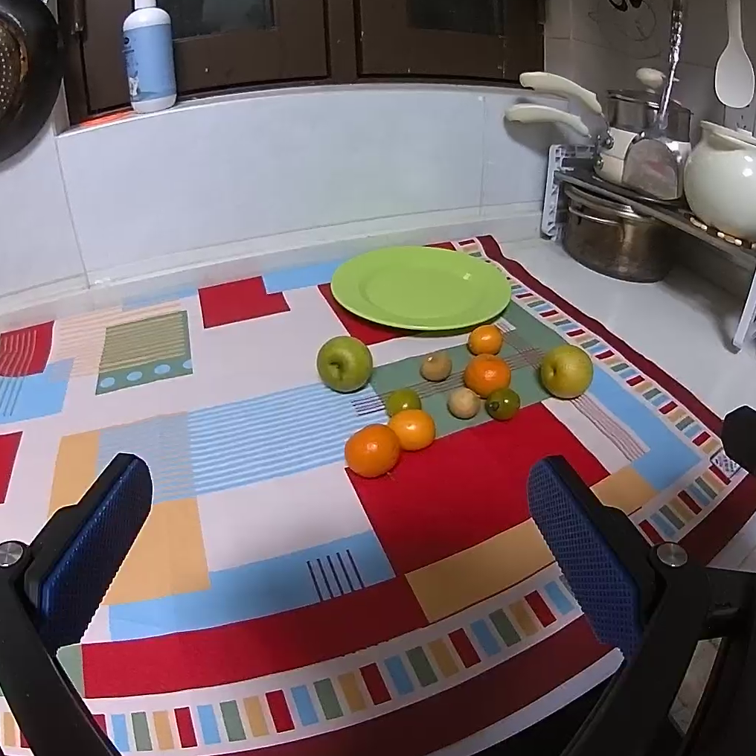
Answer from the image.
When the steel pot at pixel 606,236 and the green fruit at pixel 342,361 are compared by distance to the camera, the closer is the green fruit.
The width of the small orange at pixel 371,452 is 0.04 meters.
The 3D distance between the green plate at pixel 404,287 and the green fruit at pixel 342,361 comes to 0.21 meters.
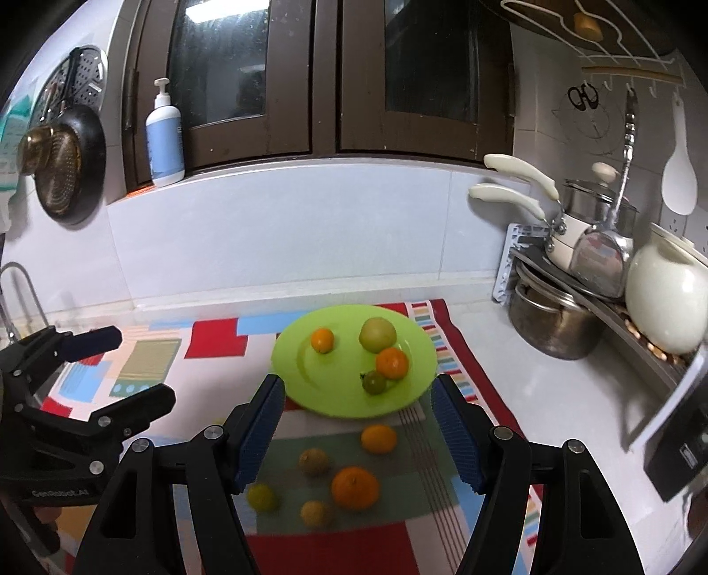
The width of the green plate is 0.21 meters.
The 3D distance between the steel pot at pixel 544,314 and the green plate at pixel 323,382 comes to 0.34 meters.
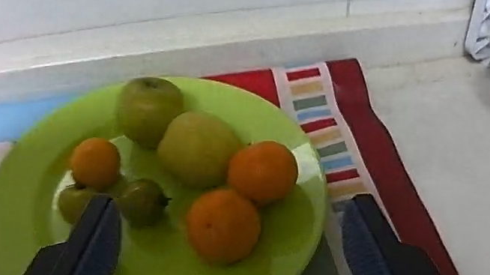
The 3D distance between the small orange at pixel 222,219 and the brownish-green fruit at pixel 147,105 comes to 0.10 meters.
